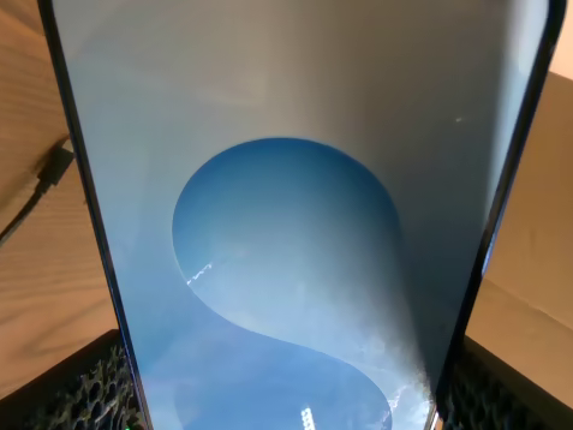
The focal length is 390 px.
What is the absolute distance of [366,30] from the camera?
59mm

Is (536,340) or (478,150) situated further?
(536,340)

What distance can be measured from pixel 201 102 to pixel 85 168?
25 millimetres

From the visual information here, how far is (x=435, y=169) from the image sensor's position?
67 millimetres

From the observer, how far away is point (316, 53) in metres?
0.061

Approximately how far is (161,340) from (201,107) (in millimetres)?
52

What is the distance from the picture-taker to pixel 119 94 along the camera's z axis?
65 millimetres

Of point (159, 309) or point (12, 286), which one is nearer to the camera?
point (159, 309)

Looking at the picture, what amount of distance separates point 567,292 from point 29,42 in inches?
34.69

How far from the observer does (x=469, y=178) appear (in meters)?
0.067

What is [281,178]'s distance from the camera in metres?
0.070

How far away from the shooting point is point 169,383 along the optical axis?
0.092 meters

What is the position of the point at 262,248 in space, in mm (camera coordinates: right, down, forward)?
(-5, 6, 76)

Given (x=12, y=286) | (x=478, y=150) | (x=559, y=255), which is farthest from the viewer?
(x=559, y=255)

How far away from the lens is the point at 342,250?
75 millimetres

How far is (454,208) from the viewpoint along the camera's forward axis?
0.069m

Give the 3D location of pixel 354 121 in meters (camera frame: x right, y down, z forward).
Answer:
(0.011, -0.015, 0.065)

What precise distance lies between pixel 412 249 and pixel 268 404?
0.170 feet

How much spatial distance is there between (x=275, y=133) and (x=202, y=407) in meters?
0.070

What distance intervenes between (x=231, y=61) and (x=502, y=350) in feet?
2.912

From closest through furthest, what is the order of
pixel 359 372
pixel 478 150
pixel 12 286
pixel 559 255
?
pixel 478 150 < pixel 359 372 < pixel 12 286 < pixel 559 255

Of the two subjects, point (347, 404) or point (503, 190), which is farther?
point (347, 404)

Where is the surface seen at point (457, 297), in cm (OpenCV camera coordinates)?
(3.4, 1.6, 7.7)
